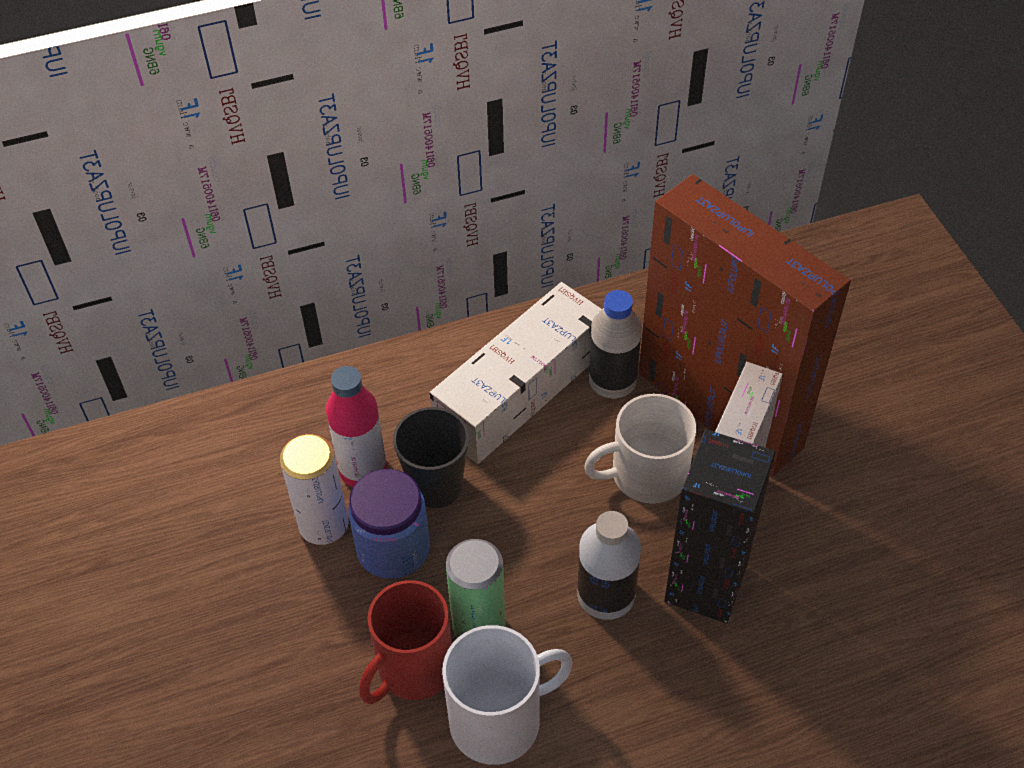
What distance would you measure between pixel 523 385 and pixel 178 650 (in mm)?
446

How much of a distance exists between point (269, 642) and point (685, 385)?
52.0 cm

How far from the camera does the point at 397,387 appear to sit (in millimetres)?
1529

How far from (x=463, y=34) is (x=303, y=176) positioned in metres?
0.263

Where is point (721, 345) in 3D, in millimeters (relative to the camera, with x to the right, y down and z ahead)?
(214, -39, 1371)

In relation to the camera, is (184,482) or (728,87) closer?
(184,482)

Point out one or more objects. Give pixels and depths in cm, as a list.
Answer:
- box (519, 369): 145.1 cm
- mug (495, 685): 130.3 cm

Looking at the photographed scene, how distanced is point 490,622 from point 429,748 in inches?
5.16

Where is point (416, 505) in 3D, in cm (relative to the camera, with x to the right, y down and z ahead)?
(-9.4, 11.9, 131.5)

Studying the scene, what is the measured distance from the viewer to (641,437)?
1.469 m

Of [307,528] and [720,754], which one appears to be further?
[307,528]

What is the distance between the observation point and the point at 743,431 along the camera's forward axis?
1.264 m

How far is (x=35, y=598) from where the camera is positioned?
137.3cm

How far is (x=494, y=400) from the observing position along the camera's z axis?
1.426 meters

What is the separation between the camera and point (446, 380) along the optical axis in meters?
1.443

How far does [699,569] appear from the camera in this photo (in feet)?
4.208

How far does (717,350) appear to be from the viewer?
1.382 metres

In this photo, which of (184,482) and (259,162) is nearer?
(184,482)
